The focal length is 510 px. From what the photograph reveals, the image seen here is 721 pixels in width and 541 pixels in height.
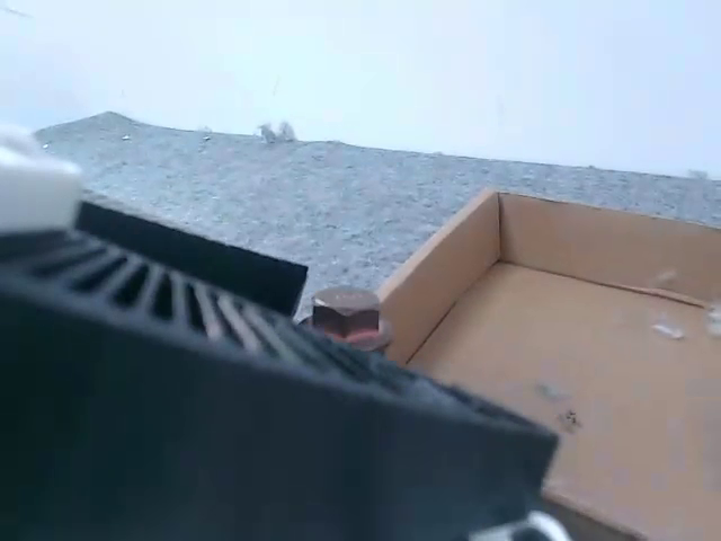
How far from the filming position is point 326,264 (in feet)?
0.955

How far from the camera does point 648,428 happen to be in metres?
0.173

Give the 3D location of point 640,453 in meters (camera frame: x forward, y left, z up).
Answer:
(0.165, -0.087, -0.059)

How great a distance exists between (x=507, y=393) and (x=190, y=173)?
0.359 meters

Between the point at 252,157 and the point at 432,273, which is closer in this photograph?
the point at 432,273

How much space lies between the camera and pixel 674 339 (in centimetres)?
20.9

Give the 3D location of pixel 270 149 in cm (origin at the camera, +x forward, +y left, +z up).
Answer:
(49.4, 9.9, 11.9)

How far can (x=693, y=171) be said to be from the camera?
0.361 metres

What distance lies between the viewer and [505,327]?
0.224 metres

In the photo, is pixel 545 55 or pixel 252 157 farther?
pixel 252 157

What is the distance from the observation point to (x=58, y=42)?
0.626 m

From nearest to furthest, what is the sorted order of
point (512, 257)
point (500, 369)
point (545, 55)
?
point (500, 369) → point (512, 257) → point (545, 55)

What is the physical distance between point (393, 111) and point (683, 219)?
0.246m

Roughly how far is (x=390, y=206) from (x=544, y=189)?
0.111 m

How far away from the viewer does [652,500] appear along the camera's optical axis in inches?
5.94

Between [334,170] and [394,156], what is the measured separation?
5.9 cm

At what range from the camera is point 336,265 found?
0.948ft

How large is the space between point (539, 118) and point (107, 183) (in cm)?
36.5

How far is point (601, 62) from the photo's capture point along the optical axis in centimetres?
35.6

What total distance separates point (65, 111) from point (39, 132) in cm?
7.1

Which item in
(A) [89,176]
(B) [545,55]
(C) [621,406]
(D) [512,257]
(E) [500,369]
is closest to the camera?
(C) [621,406]

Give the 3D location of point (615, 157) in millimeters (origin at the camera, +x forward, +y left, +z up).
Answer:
(381, -182, 85)
